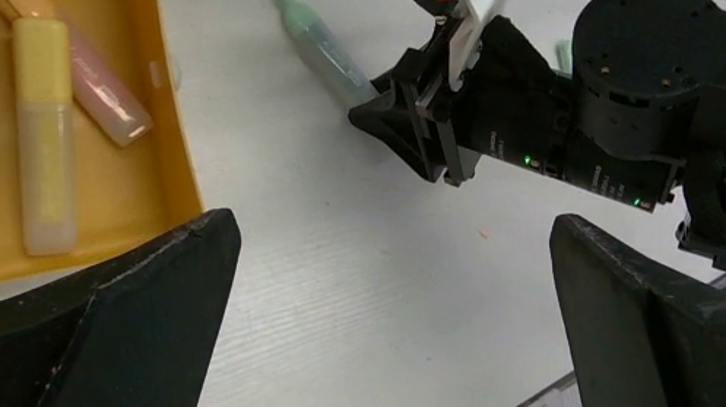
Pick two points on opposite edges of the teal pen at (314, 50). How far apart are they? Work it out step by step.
Physical size ≈ 2.7 cm
Edges: (303, 60), (334, 36)
Size in the image = √((334 - 303)² + (60 - 36)²) = 39 px
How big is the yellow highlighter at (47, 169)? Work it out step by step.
Physical size ≈ 11.7 cm
Edges: (40, 20), (52, 254)
Size in the image = √((52 - 40)² + (254 - 20)²) = 234 px
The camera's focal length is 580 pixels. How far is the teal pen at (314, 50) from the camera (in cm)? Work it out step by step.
Depth = focal length × physical size / size in the image = 580 × 2.7 / 39 = 40.2 cm
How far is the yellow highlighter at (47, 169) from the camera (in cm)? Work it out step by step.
Depth = focal length × physical size / size in the image = 580 × 11.7 / 234 = 29.0 cm
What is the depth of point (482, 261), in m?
0.454
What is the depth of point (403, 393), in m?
0.404
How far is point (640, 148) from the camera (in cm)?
24.1
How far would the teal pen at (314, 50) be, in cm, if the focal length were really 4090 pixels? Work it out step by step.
Depth = focal length × physical size / size in the image = 4090 × 2.7 / 39 = 283.2 cm
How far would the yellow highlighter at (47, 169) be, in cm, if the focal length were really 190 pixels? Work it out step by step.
Depth = focal length × physical size / size in the image = 190 × 11.7 / 234 = 9.5 cm
